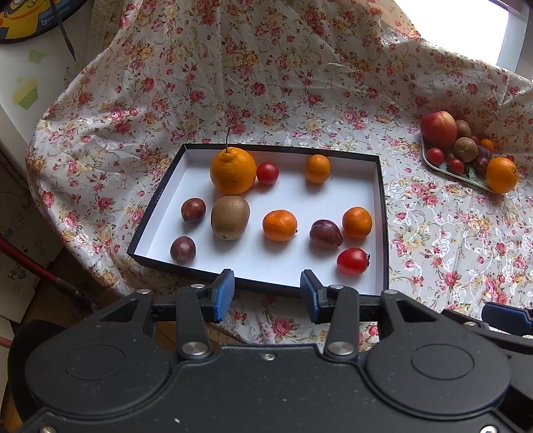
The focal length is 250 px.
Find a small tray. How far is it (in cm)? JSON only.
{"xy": [443, 166], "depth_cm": 37.2}
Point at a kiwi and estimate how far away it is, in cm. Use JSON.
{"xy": [230, 217], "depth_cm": 30.6}
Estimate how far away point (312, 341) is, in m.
0.259
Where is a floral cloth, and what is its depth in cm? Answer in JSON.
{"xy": [266, 83], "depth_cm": 42.6}
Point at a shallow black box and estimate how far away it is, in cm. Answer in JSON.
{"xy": [299, 194], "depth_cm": 36.4}
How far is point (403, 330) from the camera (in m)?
0.063
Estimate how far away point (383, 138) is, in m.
0.424
